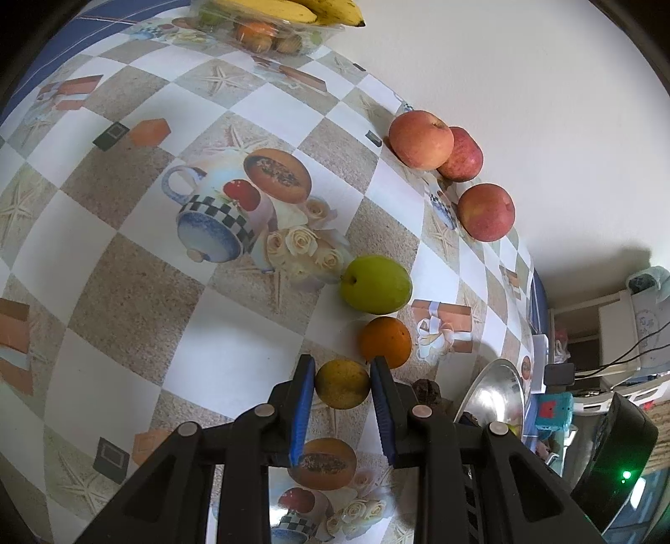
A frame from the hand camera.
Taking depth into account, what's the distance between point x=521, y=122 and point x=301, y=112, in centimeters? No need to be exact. 34
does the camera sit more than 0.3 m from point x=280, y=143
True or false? false
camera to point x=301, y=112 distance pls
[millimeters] 185
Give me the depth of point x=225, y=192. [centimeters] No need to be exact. 14
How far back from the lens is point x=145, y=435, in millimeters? 91
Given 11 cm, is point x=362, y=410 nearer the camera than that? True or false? false
